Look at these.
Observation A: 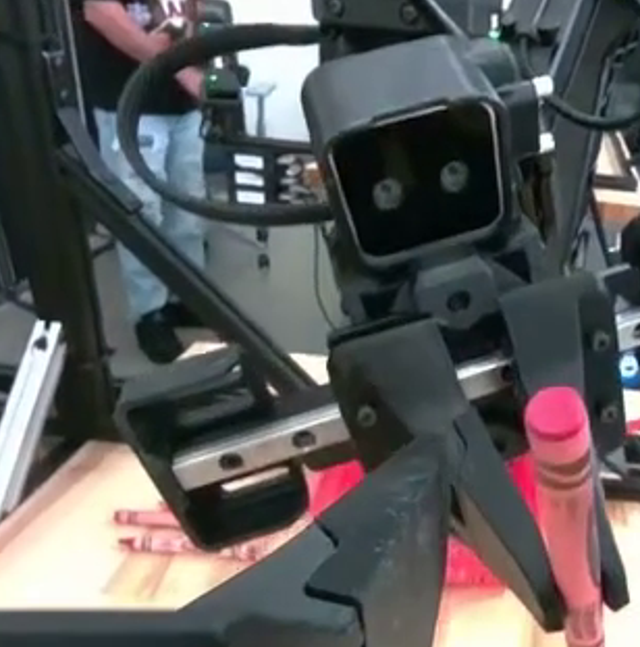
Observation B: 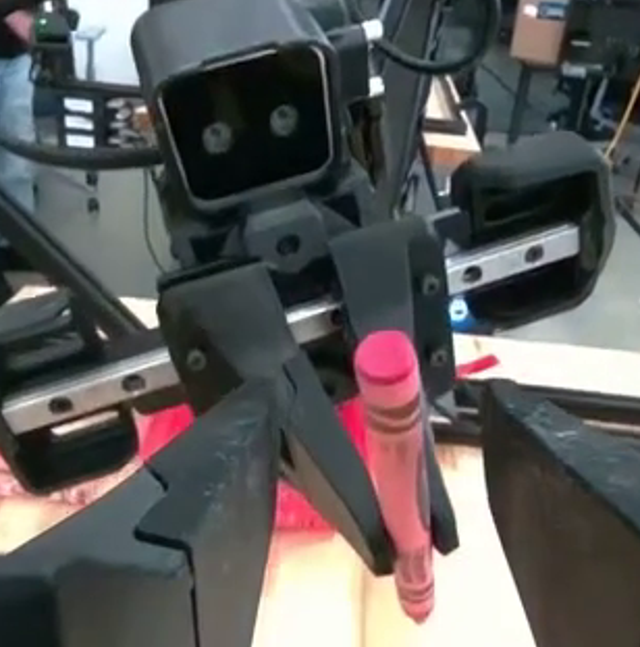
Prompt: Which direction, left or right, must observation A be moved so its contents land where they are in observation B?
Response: left

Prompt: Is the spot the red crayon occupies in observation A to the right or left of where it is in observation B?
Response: right

